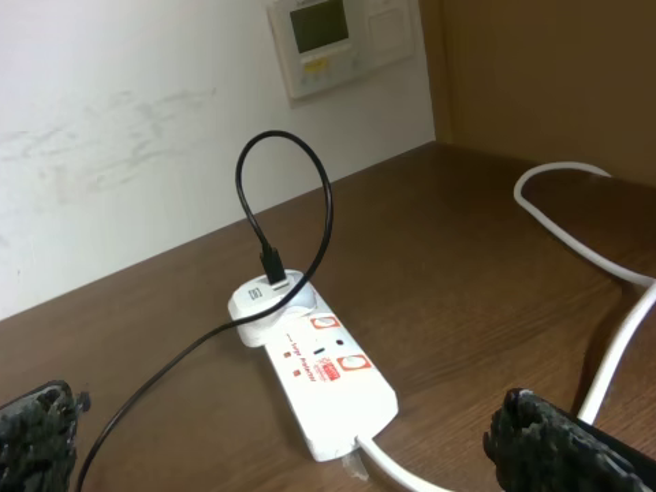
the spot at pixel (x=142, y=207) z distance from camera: 57.5 centimetres
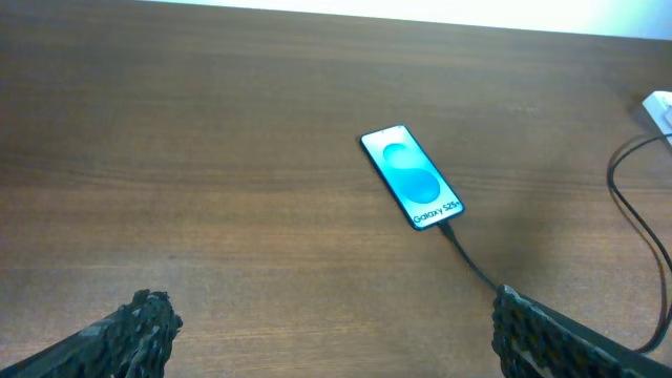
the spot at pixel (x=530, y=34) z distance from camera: 70.3 centimetres
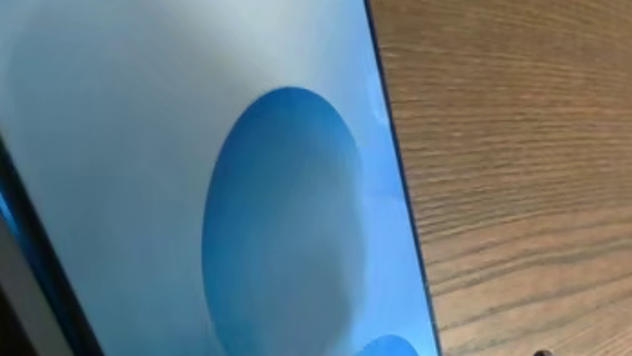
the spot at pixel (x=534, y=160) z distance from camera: 16.2 centimetres
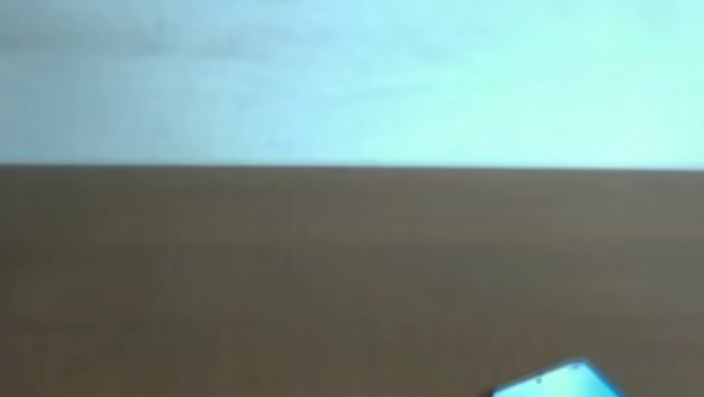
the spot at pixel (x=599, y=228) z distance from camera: 51.7 centimetres
